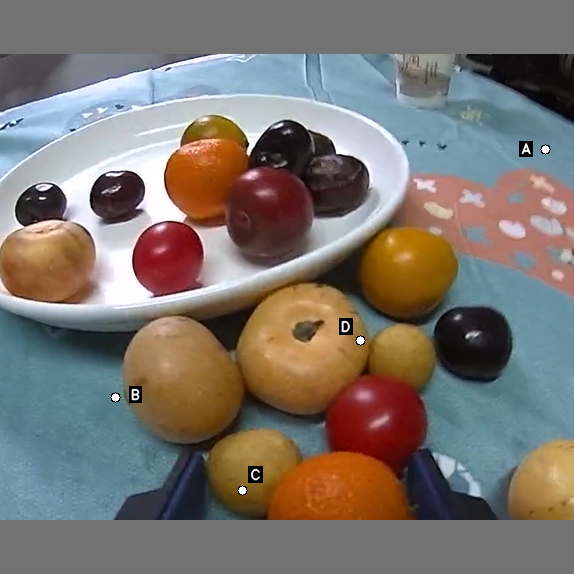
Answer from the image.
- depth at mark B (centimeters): 15
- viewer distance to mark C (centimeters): 11
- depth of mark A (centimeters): 32
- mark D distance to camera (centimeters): 14
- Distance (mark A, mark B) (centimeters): 38
